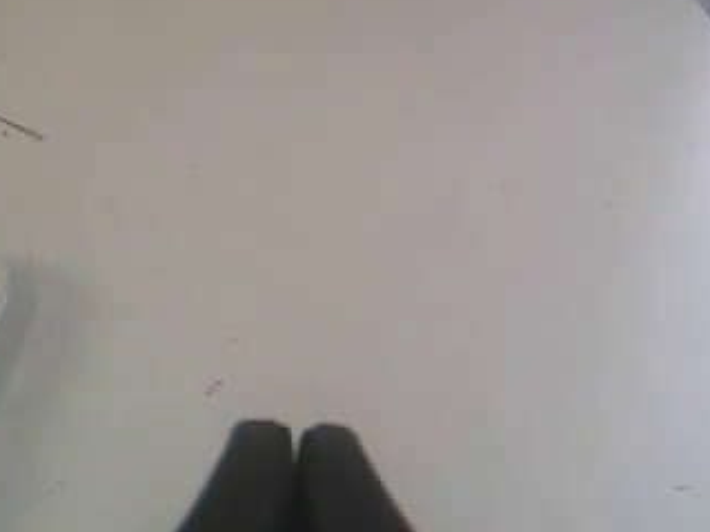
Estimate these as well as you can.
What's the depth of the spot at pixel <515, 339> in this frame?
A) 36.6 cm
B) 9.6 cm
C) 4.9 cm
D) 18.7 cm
A)

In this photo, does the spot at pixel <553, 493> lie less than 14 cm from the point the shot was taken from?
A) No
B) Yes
A)

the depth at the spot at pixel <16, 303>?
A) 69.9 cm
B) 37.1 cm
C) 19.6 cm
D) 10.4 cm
B)

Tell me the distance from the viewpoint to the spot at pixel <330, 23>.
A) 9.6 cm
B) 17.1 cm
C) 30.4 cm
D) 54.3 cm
D)

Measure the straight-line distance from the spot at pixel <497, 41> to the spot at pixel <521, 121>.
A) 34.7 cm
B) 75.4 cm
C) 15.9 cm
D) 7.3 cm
D)

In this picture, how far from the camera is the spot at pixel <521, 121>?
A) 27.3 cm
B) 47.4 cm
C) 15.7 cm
B)

